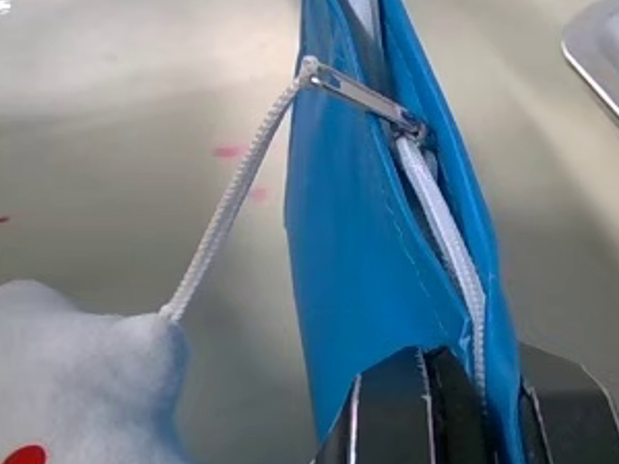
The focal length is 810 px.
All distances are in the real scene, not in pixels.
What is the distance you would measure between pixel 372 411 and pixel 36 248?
0.663ft

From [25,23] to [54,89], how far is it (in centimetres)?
8.2

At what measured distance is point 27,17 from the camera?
0.411 meters

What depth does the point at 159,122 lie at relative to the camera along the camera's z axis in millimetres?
307

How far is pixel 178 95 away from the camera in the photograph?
0.322 metres

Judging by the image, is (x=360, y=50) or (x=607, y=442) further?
(x=360, y=50)

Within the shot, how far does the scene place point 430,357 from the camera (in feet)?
0.286

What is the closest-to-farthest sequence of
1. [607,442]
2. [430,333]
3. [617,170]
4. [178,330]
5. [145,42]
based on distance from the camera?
[607,442], [430,333], [178,330], [617,170], [145,42]

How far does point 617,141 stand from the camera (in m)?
0.250

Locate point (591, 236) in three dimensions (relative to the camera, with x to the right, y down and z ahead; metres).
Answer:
(0.076, 0.001, 0.215)

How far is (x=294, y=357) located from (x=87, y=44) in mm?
234

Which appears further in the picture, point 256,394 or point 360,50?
point 256,394

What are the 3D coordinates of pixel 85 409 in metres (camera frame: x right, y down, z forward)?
(-0.035, 0.028, 0.128)

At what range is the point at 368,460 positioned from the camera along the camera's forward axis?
0.218ft

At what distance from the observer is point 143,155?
11.40 inches

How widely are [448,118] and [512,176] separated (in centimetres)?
13.1

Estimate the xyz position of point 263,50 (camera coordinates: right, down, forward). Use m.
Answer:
(-0.018, -0.074, 0.345)

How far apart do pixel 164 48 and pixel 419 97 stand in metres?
0.252

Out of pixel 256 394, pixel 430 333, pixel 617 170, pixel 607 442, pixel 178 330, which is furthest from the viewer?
pixel 617 170

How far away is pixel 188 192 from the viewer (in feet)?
0.874

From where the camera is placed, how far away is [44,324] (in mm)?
141
